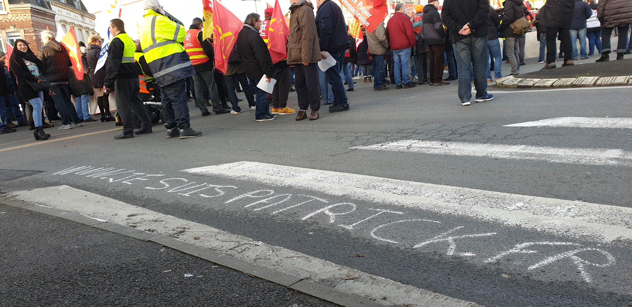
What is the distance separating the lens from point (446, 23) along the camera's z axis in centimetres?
782

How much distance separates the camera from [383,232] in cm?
316

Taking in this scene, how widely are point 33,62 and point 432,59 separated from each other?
9.12 meters

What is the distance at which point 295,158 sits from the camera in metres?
5.64

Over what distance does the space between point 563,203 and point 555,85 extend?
610cm

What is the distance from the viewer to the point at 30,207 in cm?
455

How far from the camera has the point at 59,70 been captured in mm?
11953

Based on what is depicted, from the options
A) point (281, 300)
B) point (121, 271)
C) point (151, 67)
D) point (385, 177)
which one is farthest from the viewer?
point (151, 67)

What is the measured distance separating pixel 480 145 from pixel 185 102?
4936mm

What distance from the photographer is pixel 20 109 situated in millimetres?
15719

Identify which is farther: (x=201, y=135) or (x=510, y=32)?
(x=510, y=32)

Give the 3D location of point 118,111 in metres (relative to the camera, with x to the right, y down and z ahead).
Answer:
(-3.88, -0.83, 9.95)

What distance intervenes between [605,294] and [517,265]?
428mm

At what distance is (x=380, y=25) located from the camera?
12.8 m

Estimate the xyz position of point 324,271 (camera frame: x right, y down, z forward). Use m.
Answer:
(0.05, 0.63, 2.68)

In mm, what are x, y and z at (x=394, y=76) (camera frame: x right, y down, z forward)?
(2028, -1981, 13039)

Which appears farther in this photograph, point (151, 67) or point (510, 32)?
point (510, 32)

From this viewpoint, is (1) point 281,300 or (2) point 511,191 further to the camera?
(2) point 511,191

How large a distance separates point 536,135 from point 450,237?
2849mm

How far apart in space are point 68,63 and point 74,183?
25.6ft

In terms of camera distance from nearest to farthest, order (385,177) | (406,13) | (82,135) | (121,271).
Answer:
(121,271) < (385,177) < (82,135) < (406,13)

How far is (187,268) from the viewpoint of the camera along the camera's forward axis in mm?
2883

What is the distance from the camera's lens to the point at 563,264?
2.48 m
